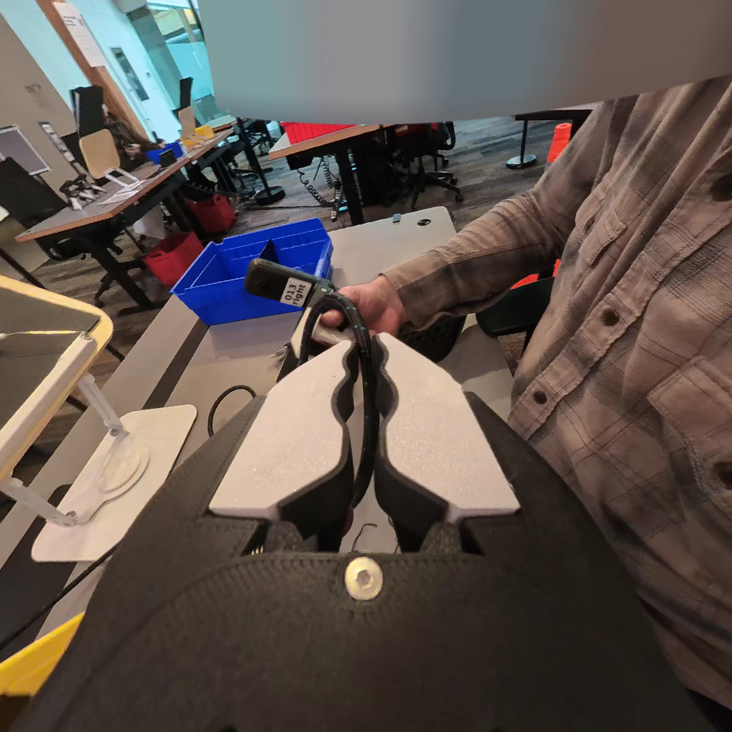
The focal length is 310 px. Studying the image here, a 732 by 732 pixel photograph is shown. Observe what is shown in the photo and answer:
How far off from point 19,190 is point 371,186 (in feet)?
8.81

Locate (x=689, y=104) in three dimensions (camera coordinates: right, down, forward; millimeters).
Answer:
(193, -156, 183)

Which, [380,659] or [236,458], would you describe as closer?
[380,659]

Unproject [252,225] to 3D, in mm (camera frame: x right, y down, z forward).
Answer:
(-1208, -1488, 3261)

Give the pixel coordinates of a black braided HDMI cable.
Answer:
(366, 416)

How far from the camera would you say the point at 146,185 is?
7.081ft

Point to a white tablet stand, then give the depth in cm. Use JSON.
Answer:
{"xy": [119, 467], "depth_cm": 45.6}

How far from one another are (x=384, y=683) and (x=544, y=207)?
19.23 inches

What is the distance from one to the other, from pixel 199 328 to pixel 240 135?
4516 mm

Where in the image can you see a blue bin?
[237, 273]

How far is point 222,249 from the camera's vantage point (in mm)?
754

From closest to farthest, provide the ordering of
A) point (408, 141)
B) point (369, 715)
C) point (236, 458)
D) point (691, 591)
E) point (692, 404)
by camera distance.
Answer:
point (369, 715)
point (236, 458)
point (692, 404)
point (691, 591)
point (408, 141)

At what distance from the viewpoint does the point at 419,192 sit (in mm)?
2503

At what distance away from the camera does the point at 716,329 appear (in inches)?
6.06

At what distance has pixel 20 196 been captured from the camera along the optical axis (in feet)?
7.43

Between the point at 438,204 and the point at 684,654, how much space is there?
280.1 centimetres

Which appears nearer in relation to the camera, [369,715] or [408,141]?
[369,715]

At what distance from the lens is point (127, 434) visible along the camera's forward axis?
50.1 centimetres

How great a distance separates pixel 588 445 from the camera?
0.24m

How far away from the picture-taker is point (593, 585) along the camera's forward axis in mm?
52
